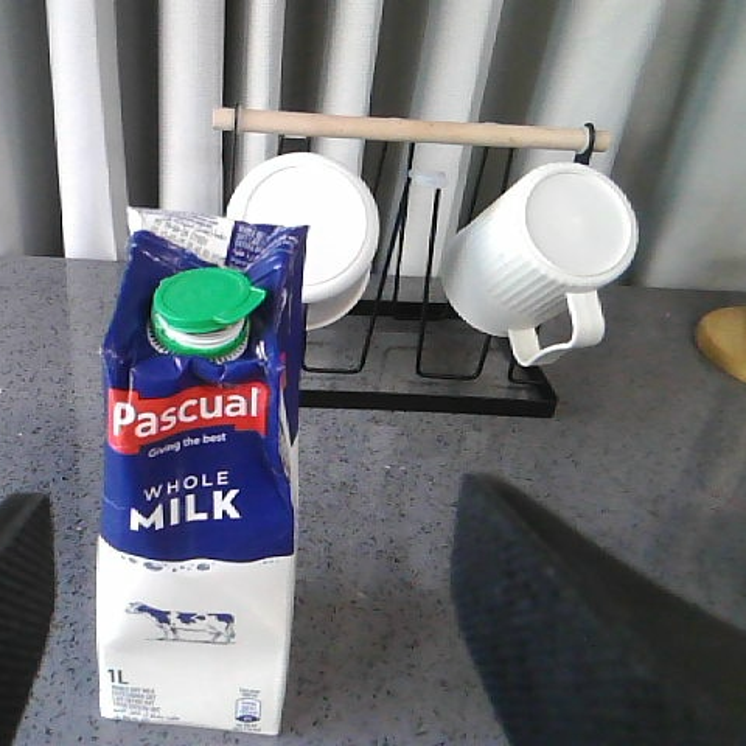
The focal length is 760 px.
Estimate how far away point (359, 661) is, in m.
0.349
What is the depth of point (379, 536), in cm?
41.3
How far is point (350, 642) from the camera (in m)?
0.357
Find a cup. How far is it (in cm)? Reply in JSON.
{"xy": [555, 240], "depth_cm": 42.0}
